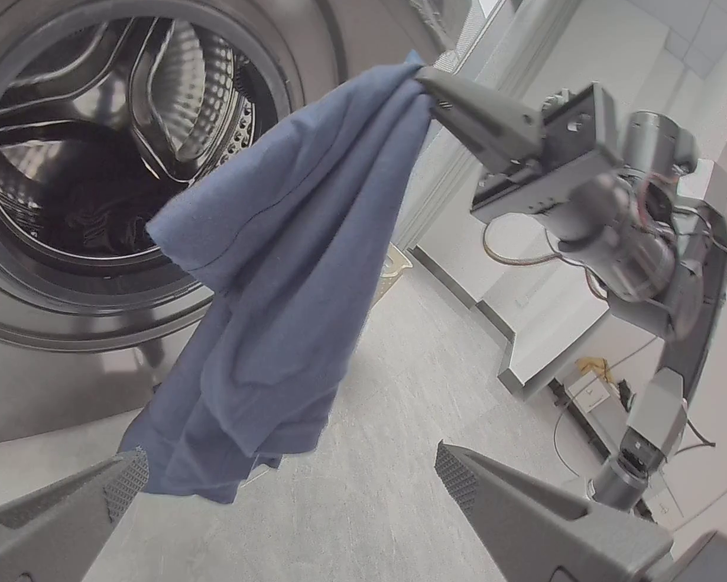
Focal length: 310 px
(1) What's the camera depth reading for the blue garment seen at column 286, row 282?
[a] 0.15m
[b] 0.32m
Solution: [a]
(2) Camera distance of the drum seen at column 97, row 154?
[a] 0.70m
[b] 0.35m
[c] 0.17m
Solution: [b]
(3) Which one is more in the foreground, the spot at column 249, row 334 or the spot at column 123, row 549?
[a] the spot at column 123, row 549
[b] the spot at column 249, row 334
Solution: [b]
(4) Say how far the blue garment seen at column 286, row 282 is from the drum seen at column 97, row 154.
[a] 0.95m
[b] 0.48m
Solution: [b]
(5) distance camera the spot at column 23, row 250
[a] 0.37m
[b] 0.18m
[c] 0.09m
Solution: [b]
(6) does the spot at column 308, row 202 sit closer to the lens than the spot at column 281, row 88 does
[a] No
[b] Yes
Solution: [b]
